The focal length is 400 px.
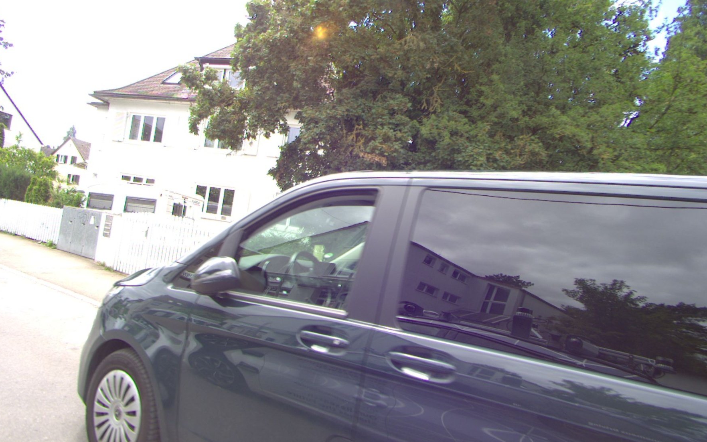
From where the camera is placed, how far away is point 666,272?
3.84ft

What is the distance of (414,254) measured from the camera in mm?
1552

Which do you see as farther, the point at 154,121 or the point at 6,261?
the point at 154,121

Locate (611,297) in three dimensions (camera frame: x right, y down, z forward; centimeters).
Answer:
(89, 26, 136)

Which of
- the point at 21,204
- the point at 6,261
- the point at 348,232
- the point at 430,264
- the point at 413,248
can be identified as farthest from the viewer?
the point at 21,204

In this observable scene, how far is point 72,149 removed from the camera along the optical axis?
62.4m

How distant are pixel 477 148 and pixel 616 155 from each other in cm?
173

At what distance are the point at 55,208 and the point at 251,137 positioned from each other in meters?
7.78

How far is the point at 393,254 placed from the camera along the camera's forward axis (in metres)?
1.55

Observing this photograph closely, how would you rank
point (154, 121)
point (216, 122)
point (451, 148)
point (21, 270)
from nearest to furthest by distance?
point (451, 148) → point (216, 122) → point (21, 270) → point (154, 121)

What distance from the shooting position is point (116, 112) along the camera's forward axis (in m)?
19.6

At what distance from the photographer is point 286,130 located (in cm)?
693

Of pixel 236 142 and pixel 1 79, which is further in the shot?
pixel 1 79

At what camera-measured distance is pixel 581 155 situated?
6463mm

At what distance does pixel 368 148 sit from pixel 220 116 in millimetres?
2985

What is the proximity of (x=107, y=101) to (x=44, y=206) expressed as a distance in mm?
10110

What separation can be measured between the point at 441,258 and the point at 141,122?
21405 millimetres

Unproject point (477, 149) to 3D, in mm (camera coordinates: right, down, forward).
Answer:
(1798, -994, 5783)

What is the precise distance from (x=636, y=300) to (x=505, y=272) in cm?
39

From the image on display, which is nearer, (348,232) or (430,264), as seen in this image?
(430,264)

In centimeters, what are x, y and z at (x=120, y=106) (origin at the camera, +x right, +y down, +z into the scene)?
(-1156, -547, 1972)

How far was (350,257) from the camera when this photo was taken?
11.3 feet

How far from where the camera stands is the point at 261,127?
688 cm
